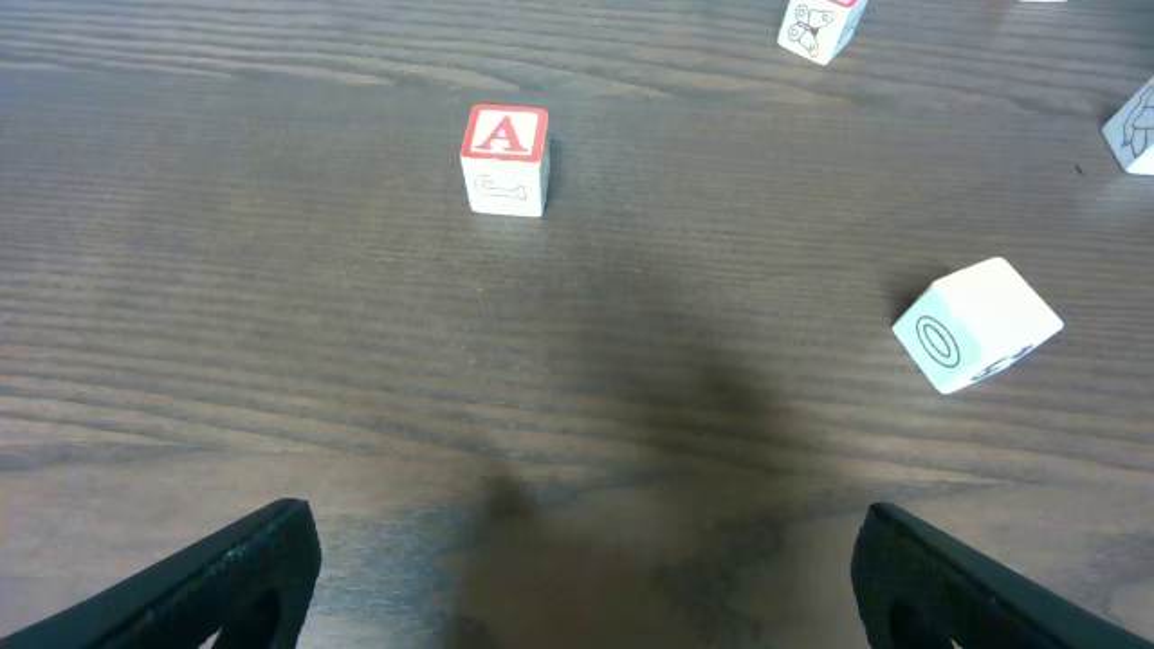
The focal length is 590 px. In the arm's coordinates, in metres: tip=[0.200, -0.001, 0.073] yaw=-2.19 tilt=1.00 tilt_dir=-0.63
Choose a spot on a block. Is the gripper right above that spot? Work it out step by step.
Block: pixel (979, 321)
Spot straight below the gripper: (570, 596)
Error right in the image ≈ 0.127 m
Error up in the image ≈ 0.076 m
Image right, in the arm's axes = (cos(yaw), sin(yaw)) = (cos(-2.19), sin(-2.19)) = (-0.580, -0.814)
Image up, in the arm's axes = (-sin(yaw), cos(yaw)) = (0.814, -0.580)
Move = error right × image right + error up × image up = 0.127 × (-0.580, -0.814) + 0.076 × (0.814, -0.580) = (-0.012, -0.147) m
New position = tip + move = (0.200, -0.001) + (-0.012, -0.147) = (0.188, -0.148) m
Distance to move = √((-0.012)² + (-0.147)²) = 0.147 m
Lined up (within 0.02 m)? 0.147 ≥ 0.02, so no
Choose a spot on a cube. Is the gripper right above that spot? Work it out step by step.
Cube: pixel (819, 26)
Spot straight below the gripper: (570, 596)
Error right in the image ≈ 0.116 m
Error up in the image ≈ 0.249 m
Image right, in the arm's axes = (cos(yaw), sin(yaw)) = (cos(-2.19), sin(-2.19)) = (-0.580, -0.814)
Image up, in the arm's axes = (-sin(yaw), cos(yaw)) = (0.814, -0.580)
Move = error right × image right + error up × image up = 0.116 × (-0.580, -0.814) + 0.249 × (0.814, -0.580) = (0.135, -0.239) m
New position = tip + move = (0.200, -0.001) + (0.135, -0.239) = (0.335, -0.240) m
Distance to move = √(0.135² + (-0.239)²) = 0.274 m
Lined up (within 0.02 m)? 0.274 ≥ 0.02, so no
